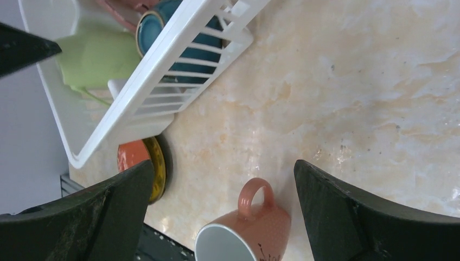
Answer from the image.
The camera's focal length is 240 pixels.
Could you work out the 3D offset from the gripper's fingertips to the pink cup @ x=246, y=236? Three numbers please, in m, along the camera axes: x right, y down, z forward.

(0.019, 0.074, 0.064)

